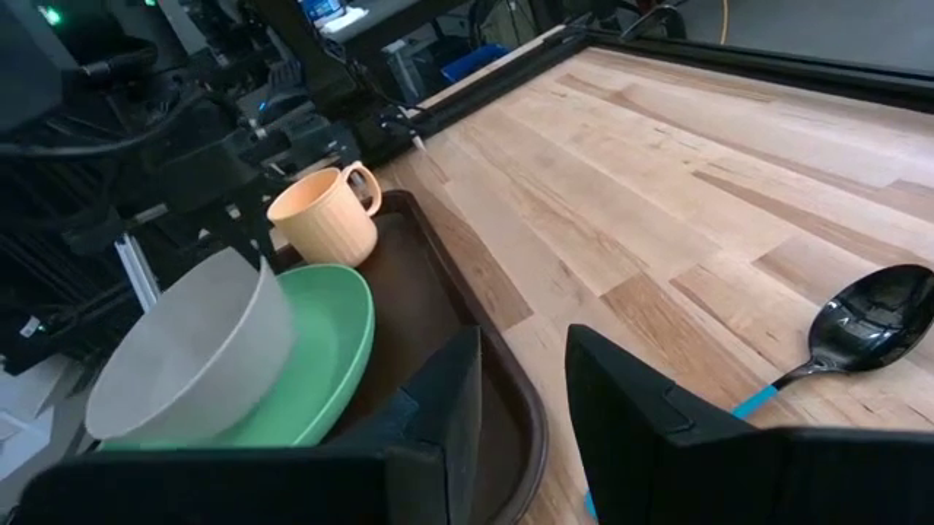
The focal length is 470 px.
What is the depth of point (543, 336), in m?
0.338
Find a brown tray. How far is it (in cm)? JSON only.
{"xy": [426, 301], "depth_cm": 42.2}
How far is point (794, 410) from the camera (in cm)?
23.3
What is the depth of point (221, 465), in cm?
3.4
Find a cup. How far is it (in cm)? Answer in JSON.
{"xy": [318, 216], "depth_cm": 46.4}
